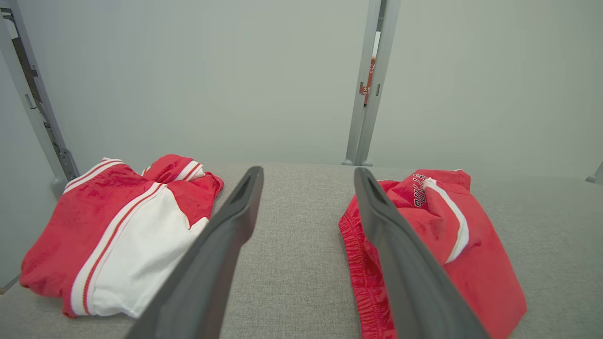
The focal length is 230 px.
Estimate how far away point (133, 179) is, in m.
0.277
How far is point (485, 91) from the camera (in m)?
0.695
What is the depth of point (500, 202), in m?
0.377
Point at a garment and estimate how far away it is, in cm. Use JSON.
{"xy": [130, 217], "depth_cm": 23.5}
